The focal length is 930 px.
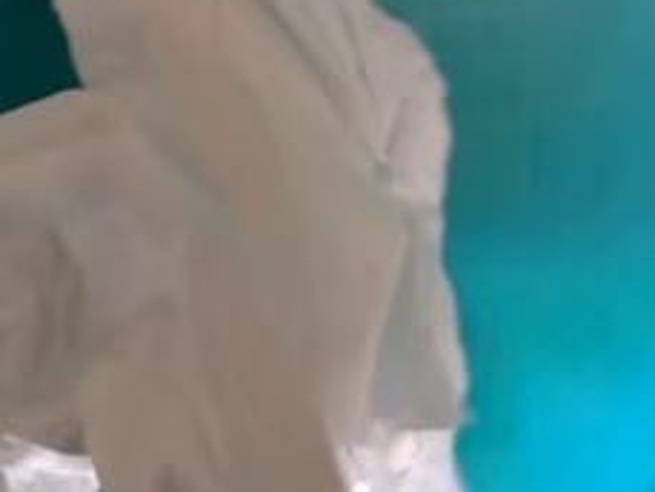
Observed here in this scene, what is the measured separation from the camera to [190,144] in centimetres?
9.3

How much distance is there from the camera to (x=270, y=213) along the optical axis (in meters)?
0.10

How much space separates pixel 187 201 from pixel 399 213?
0.03 meters

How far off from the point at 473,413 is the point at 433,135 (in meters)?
0.04

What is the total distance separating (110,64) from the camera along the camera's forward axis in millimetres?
93

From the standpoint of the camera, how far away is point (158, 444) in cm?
8.3

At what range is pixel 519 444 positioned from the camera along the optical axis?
13.9cm

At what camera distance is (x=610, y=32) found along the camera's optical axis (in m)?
0.11

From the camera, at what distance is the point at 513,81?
11.4 centimetres

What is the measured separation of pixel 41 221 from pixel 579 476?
0.09m

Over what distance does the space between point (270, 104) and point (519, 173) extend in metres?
0.04

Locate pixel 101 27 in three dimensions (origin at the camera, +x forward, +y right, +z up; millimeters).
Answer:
(92, -23, 22)

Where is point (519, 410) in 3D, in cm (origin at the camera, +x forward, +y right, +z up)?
(13.6, 2.6, -2.2)

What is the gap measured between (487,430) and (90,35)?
0.08 meters

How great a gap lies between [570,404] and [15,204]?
0.08m

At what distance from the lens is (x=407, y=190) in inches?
4.34

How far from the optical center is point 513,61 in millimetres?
113

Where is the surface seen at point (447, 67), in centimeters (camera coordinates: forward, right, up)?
(11.2, 1.4, 2.1)
